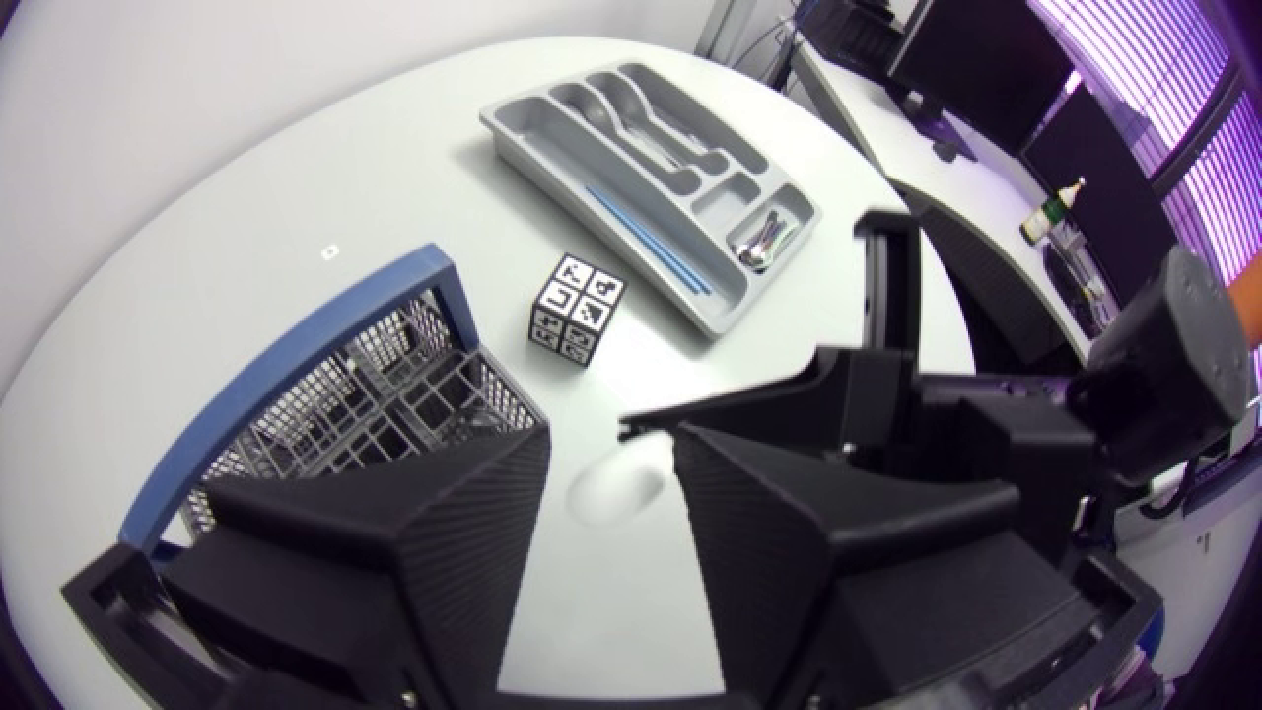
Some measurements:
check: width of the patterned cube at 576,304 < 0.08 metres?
Yes.
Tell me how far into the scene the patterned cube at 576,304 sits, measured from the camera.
35.2 centimetres.
